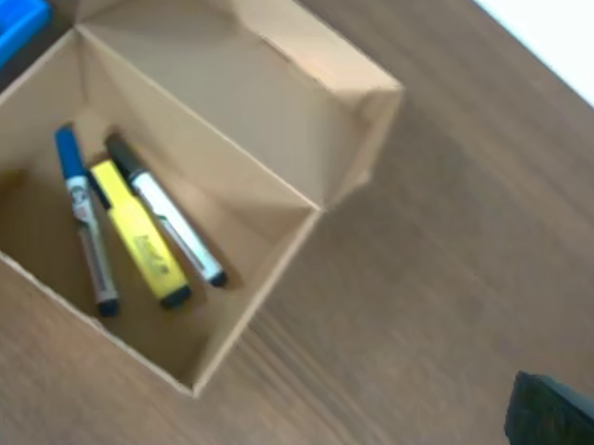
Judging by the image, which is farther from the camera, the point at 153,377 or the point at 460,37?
the point at 460,37

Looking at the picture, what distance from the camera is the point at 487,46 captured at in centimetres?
54.9

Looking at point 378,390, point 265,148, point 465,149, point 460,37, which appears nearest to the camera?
point 265,148

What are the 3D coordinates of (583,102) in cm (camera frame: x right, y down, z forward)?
(28.9, -12.2, 56.7)

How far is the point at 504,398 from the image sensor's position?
1.504ft

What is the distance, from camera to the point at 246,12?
419 mm

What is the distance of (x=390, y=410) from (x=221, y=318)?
0.148 m

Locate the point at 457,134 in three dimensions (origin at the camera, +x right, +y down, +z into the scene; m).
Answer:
(0.147, -0.081, 0.510)

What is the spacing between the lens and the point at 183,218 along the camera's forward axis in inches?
15.77

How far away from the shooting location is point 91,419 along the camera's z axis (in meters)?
0.362

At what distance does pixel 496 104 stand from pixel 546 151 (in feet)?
0.216

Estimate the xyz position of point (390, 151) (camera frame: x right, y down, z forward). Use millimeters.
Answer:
(81, -63, 485)

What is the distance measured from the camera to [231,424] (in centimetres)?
38.9

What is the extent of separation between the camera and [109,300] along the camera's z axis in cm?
36.9

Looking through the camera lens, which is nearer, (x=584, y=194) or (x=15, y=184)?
(x=15, y=184)

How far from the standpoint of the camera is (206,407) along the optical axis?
1.269 ft

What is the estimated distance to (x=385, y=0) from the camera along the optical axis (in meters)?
0.526

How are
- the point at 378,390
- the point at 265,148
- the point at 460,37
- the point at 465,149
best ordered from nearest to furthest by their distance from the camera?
the point at 265,148, the point at 378,390, the point at 465,149, the point at 460,37

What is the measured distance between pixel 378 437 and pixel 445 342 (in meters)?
0.094

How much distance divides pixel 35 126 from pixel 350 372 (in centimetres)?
29.1

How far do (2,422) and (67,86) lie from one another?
0.228 meters

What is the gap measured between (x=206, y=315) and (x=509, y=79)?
37.6cm

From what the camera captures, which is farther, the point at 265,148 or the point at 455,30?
the point at 455,30
